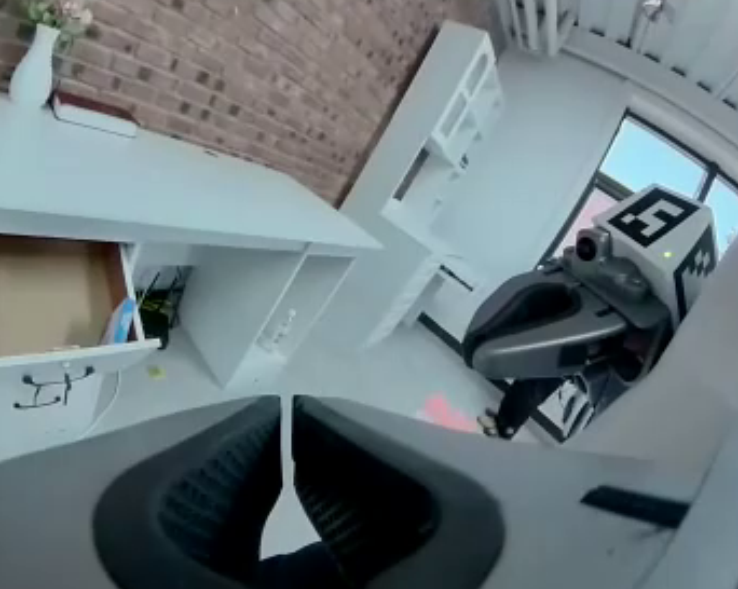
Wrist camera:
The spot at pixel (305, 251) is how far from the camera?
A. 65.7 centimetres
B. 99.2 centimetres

B

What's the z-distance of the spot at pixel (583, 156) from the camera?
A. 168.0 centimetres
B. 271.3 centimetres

B

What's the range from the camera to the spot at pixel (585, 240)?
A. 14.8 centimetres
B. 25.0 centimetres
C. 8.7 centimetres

B

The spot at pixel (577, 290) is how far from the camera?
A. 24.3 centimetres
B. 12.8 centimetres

A

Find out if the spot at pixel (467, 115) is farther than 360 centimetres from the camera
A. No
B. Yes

A

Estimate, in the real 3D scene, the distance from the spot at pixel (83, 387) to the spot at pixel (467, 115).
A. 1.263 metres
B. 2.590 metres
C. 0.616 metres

B

